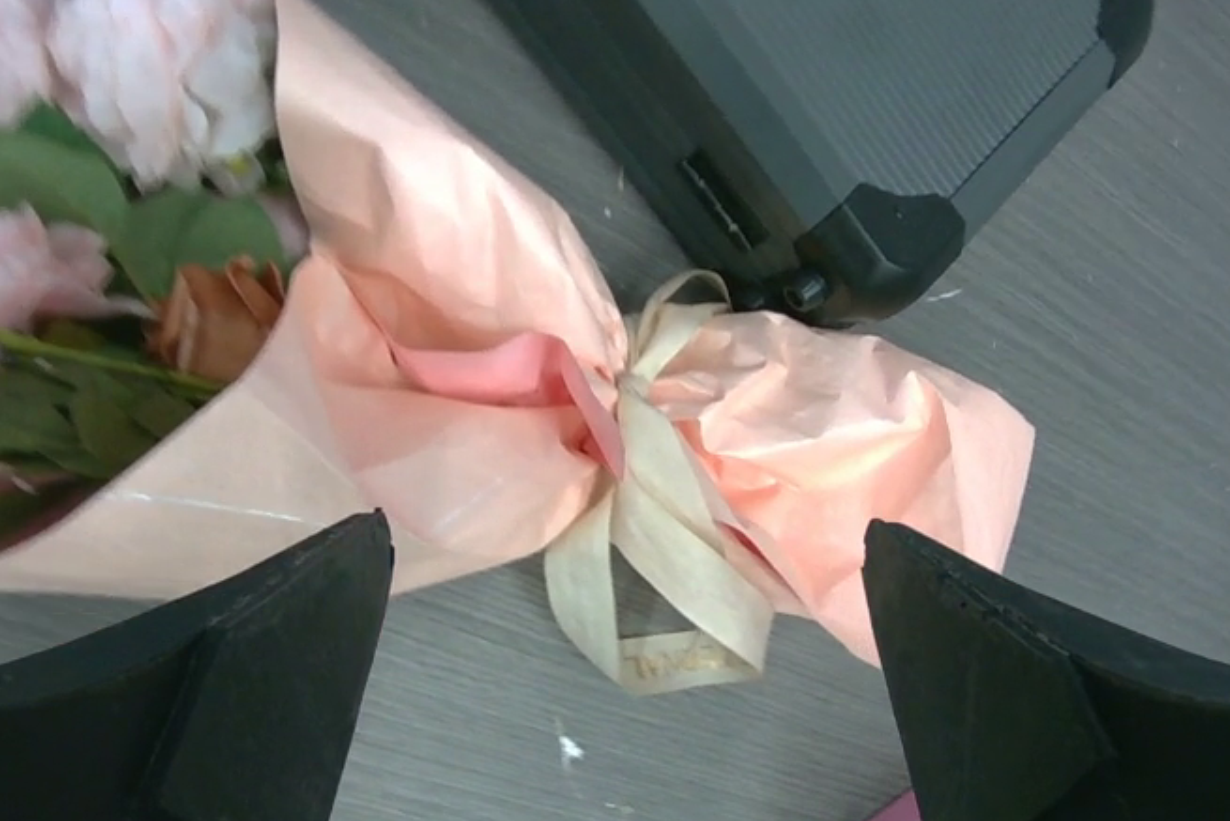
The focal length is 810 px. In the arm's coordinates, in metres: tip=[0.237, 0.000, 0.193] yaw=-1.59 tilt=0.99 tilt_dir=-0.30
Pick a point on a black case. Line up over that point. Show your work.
Black case: at (829, 117)
Where the gripper would land: (495, 515)
Offset right in the image: about 0.112 m
Offset up in the image: about 0.135 m
Image right, in the arm's axes = (cos(yaw), sin(yaw)) = (cos(-1.59), sin(-1.59)) = (-0.019, -1.000)
Image up, in the arm's axes = (-sin(yaw), cos(yaw)) = (1.000, -0.019)
Move = offset right * image right + offset up * image up = 0.112 * (-0.019, -1.000) + 0.135 * (1.000, -0.019) = (0.133, -0.115) m
Target = tip + move = (0.237, 0.000) + (0.133, -0.115) = (0.370, -0.115) m
Length of the move = sqrt(0.133^2 + (-0.115)^2) = 0.176 m
Lined up before the move (within 0.02 m)? 0.176 >= 0.02, so no
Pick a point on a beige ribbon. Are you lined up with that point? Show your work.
Beige ribbon: at (652, 521)
Where the gripper would land: (495, 515)
Offset right in the image: about 0.057 m
Offset up in the image: about -0.003 m
Image right, in the arm's axes = (cos(yaw), sin(yaw)) = (cos(-1.59), sin(-1.59)) = (-0.019, -1.000)
Image up, in the arm's axes = (-sin(yaw), cos(yaw)) = (1.000, -0.019)
Move = offset right * image right + offset up * image up = 0.057 * (-0.019, -1.000) + (-0.003) * (1.000, -0.019) = (-0.004, -0.057) m
Target = tip + move = (0.237, 0.000) + (-0.004, -0.057) = (0.233, -0.057) m
Length of the move = sqrt((-0.004)^2 + (-0.057)^2) = 0.057 m
Lined up (within 0.02 m)? 0.057 >= 0.02, so no
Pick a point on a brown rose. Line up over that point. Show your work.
Brown rose: at (215, 320)
Where the gripper would land: (495, 515)
Offset right in the image: about -0.075 m
Offset up in the image: about 0.053 m
Image right, in the arm's axes = (cos(yaw), sin(yaw)) = (cos(-1.59), sin(-1.59)) = (-0.019, -1.000)
Image up, in the arm's axes = (-sin(yaw), cos(yaw)) = (1.000, -0.019)
Move = offset right * image right + offset up * image up = -0.075 * (-0.019, -1.000) + 0.053 * (1.000, -0.019) = (0.054, 0.074) m
Target = tip + move = (0.237, 0.000) + (0.054, 0.074) = (0.291, 0.074) m
Length of the move = sqrt(0.054^2 + 0.074^2) = 0.092 m
Lined up before the move (within 0.02 m)? 0.092 >= 0.02, so no
